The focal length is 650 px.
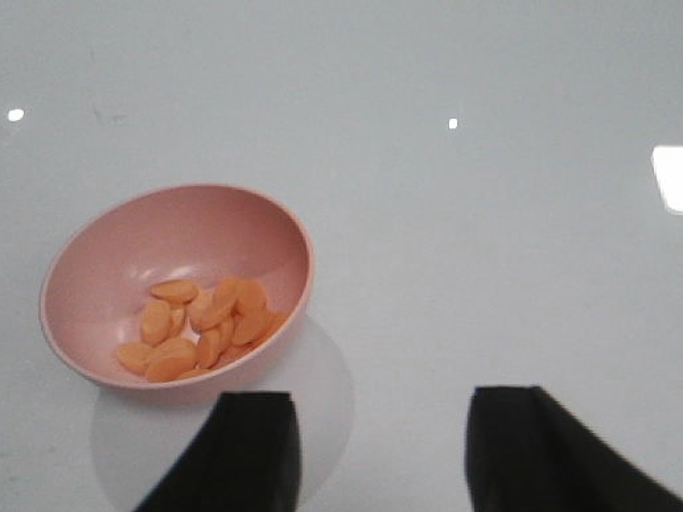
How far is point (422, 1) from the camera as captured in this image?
63.5cm

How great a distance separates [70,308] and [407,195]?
225 mm

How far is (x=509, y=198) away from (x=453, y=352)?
136mm

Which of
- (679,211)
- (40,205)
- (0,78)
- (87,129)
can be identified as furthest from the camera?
(0,78)

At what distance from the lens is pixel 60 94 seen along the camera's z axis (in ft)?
1.810

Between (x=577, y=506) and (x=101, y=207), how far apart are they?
0.425 meters

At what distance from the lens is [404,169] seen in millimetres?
468

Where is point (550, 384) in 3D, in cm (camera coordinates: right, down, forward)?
(11.2, 6.9, 34.5)

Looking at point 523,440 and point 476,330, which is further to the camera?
point 476,330

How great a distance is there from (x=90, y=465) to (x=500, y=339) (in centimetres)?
22.4

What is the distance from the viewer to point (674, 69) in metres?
0.539

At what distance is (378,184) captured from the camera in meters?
0.458

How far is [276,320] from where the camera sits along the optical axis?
14.19 inches

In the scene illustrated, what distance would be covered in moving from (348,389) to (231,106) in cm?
28.1

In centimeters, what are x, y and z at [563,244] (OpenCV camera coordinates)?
(14.2, -0.7, 41.3)

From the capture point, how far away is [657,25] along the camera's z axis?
1.926 feet

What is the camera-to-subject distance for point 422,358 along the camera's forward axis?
35.9cm

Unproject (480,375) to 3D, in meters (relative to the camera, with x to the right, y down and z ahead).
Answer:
(0.075, 0.065, 0.350)

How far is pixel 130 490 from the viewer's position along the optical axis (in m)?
0.318

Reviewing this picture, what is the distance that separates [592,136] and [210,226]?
0.293 meters

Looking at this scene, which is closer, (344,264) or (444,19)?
(344,264)

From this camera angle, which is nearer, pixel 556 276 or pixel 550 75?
pixel 556 276

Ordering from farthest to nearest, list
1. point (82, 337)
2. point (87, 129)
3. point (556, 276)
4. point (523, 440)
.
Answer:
point (87, 129) → point (556, 276) → point (82, 337) → point (523, 440)
